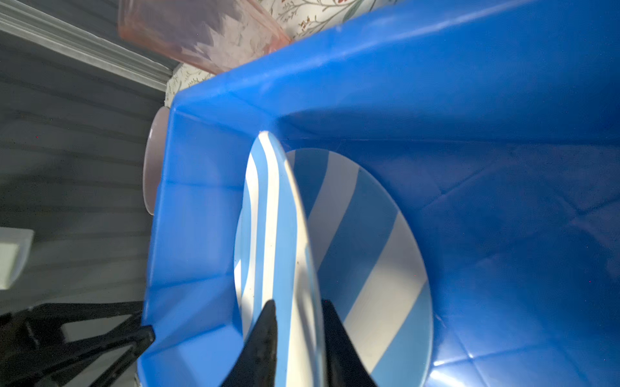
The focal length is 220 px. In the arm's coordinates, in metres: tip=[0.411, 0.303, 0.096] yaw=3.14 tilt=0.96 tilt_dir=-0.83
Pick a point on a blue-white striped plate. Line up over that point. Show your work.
Blue-white striped plate: pixel (369, 263)
Where the gripper would land: (296, 312)
Gap right in the image ≈ 0.001 m
Gap up in the image ≈ 0.012 m
Image right, in the arm's axes = (cos(yaw), sin(yaw)) = (cos(3.14), sin(3.14)) = (-1.000, 0.002)
Image up, in the arm's axes = (-sin(yaw), cos(yaw)) = (-0.002, -1.000)
Move = gap right * image right + gap up * image up = 0.001 * (-1.000, 0.002) + 0.012 * (-0.002, -1.000) = (-0.001, -0.012) m
New position = tip + move = (0.411, 0.303) + (-0.001, -0.012) = (0.410, 0.291) m
Length of the move = sqrt((-0.001)^2 + (-0.012)^2) = 0.012 m
Lined up already (within 0.02 m)? 0.012 < 0.02, so yes
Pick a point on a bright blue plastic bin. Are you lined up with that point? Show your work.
Bright blue plastic bin: pixel (463, 95)
Where the gripper would land: (296, 312)
Gap right in the image ≈ 0.065 m
Gap up in the image ≈ 0.079 m
Image right, in the arm's axes = (cos(yaw), sin(yaw)) = (cos(3.14), sin(3.14)) = (-1.000, 0.002)
Image up, in the arm's axes = (-sin(yaw), cos(yaw)) = (-0.002, -1.000)
Move = gap right * image right + gap up * image up = 0.065 * (-1.000, 0.002) + 0.079 * (-0.002, -1.000) = (-0.065, -0.079) m
New position = tip + move = (0.411, 0.303) + (-0.065, -0.079) = (0.346, 0.224) m
Length of the move = sqrt((-0.065)^2 + (-0.079)^2) = 0.102 m
Lined up (within 0.02 m)? 0.102 >= 0.02, so no
